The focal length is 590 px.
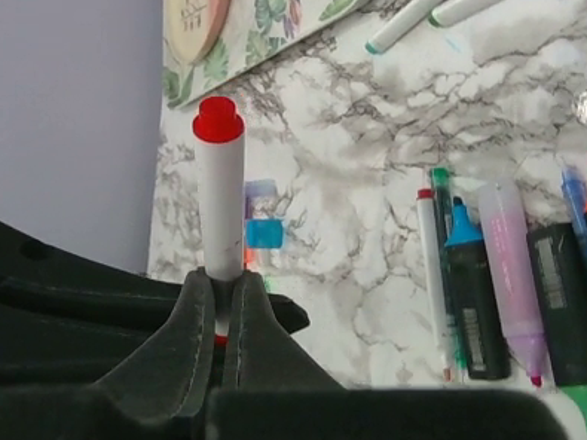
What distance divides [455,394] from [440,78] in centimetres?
34.4

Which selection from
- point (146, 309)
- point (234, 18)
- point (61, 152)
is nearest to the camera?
point (146, 309)

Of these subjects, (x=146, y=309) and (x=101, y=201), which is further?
(x=101, y=201)

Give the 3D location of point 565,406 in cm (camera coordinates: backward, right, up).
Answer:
(-28.6, 12.9, -8.9)

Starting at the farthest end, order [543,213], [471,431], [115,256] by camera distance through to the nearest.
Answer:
1. [115,256]
2. [543,213]
3. [471,431]

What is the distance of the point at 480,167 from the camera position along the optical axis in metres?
0.33

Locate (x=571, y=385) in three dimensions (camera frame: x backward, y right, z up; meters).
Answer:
(-0.264, 0.122, -0.073)

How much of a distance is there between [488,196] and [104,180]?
65.4 cm

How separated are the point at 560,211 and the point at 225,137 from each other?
22.9 centimetres

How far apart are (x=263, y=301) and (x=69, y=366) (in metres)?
0.06

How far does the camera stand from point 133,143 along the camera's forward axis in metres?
0.85

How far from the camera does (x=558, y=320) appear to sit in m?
0.27

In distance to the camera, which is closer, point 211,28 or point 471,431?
point 471,431

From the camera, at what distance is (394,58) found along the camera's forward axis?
393mm

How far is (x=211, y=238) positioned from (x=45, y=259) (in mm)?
68

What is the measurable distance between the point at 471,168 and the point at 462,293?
71 millimetres

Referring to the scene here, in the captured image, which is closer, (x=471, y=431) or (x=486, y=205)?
(x=471, y=431)

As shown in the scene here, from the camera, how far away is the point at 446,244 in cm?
33.3

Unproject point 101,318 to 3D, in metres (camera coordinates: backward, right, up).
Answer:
(-0.161, -0.054, -0.028)

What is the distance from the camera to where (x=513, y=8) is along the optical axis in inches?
12.24

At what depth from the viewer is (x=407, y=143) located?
0.38m

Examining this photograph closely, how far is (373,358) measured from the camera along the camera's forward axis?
0.41m

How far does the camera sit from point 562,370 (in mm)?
269
